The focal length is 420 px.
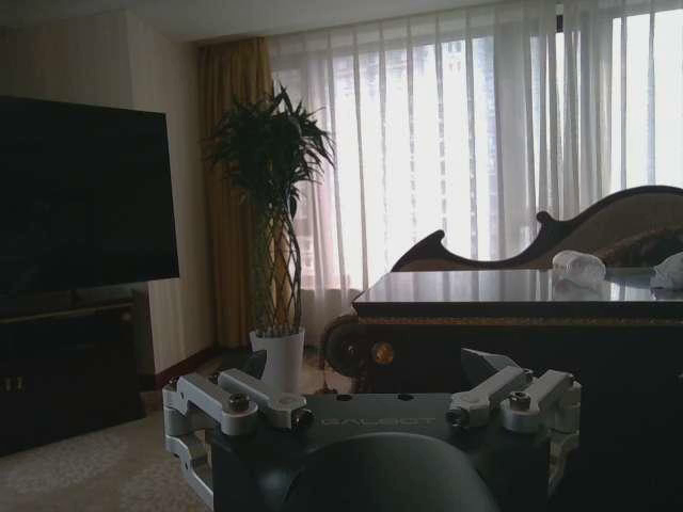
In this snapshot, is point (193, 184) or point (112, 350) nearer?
point (112, 350)

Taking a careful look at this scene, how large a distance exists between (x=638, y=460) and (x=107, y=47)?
2912 millimetres

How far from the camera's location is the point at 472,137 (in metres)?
2.776

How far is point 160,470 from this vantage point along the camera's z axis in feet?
5.462

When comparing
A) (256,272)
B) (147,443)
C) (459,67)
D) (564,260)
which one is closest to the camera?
(564,260)

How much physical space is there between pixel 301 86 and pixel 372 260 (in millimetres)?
1351

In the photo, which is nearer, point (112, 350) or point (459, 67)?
point (112, 350)

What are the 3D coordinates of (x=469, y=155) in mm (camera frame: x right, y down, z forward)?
(846, -704, 2800)

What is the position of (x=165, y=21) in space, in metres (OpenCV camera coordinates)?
(-1.047, -1.417, 2.473)

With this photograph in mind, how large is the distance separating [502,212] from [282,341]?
5.420 ft

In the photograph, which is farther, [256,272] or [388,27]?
[388,27]

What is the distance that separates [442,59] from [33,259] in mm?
2626

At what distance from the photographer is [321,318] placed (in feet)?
10.319

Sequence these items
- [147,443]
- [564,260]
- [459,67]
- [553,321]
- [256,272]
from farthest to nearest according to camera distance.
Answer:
[459,67]
[256,272]
[147,443]
[564,260]
[553,321]

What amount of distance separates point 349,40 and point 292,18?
1.579 ft

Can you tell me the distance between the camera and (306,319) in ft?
10.279

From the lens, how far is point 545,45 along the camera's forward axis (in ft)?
8.673

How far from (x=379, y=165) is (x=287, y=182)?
2.740ft

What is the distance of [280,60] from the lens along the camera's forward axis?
302.0cm

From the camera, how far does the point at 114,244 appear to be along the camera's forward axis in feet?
7.061

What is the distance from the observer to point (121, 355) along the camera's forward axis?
6.845 feet

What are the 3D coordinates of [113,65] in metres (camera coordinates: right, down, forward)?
(-1.294, -1.104, 2.359)

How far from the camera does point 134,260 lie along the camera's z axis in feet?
7.281
